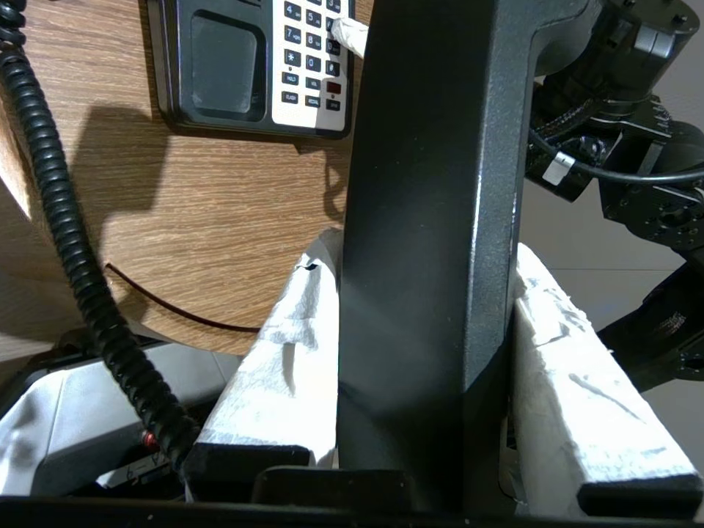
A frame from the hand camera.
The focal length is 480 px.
(1) So how far is pixel (72, 66) from pixel (3, 457)? Answer in inches.
Solution: About 17.6 inches, straight-line.
(2) Along the viewing direction, how far away is pixel (3, 457)? Answer in inches.
Solution: Around 20.2 inches.
(3) Estimate how far from the lens pixel (61, 343) is. Answer in inches.
Solution: About 31.5 inches from the camera.
(4) At what distance from the camera does pixel (199, 153) appear? Answer in inches.
Solution: The depth is 13.0 inches.
(5) Which of these is closer to the viewer: pixel (246, 149) or pixel (158, 105)?
Solution: The nearer one is pixel (158, 105).
(6) Pixel (296, 159): how much farther than pixel (72, 66)? Answer in inches.
Solution: It's 4.5 inches farther away.
(7) How far are pixel (246, 149) and pixel (199, 153) from each other? Answer in inches.
Solution: It comes to 1.5 inches.
